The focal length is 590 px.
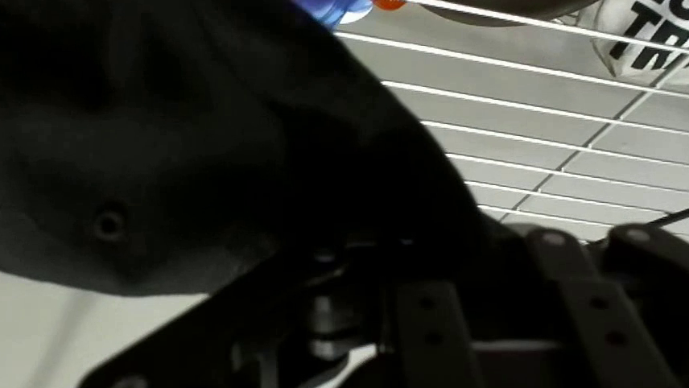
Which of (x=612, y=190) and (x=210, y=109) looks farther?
(x=612, y=190)

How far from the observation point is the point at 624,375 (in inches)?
3.23

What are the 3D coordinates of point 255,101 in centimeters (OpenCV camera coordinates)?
(-2.2, -2.3, 14.2)

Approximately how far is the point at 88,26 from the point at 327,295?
0.087 m

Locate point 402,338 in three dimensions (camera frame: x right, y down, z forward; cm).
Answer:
(0.9, 2.2, 9.1)

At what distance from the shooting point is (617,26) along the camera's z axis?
54.7cm

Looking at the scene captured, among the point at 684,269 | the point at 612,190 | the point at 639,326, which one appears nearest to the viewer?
the point at 639,326

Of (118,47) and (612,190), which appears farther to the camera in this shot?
(612,190)

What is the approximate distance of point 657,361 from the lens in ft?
0.281

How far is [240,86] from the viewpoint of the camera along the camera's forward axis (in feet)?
0.464

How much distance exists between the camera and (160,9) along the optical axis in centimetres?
13.8

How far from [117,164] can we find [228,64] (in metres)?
0.036

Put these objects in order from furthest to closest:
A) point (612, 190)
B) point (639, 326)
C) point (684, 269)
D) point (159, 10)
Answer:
point (612, 190)
point (159, 10)
point (684, 269)
point (639, 326)

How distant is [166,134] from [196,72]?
0.055 feet

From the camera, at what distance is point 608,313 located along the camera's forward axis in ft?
0.320

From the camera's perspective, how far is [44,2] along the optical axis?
0.137 m

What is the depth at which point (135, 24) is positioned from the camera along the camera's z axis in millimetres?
139

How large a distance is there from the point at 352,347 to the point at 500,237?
0.130 ft

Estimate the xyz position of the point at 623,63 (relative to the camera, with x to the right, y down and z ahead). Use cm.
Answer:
(27.1, -12.8, 58.6)

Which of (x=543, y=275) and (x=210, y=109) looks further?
(x=210, y=109)

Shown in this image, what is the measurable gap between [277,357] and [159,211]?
0.050 m

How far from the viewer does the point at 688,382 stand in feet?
0.359
